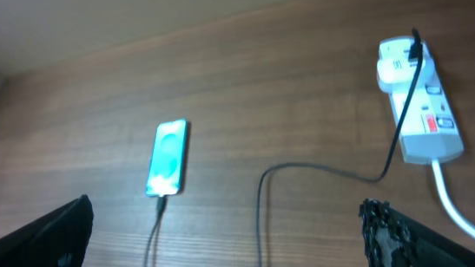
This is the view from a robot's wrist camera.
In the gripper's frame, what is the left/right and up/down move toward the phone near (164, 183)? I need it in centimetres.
Left 11.3 centimeters; down 24.8 centimeters.

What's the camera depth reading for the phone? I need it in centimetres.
49.0 centimeters.

